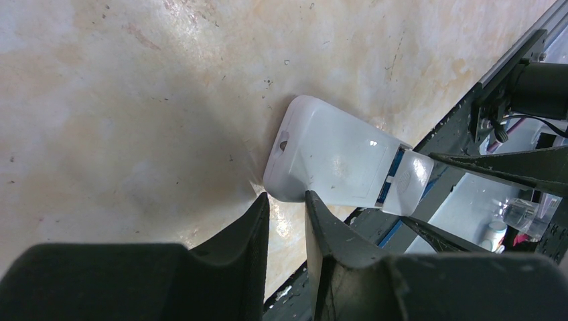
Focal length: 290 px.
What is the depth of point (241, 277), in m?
0.067
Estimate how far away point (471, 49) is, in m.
0.272
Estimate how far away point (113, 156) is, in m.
0.101
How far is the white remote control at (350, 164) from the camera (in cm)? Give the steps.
Physical span: about 5.2 cm
Endpoints: (335, 205), (366, 123)
Span in pixels = sqrt((366 - 335)^2 + (205 - 123)^2) = 88 px
Distance from the camera = focal length * physical span / span in pixels = 290 * 5.2 / 88 = 17.1 cm
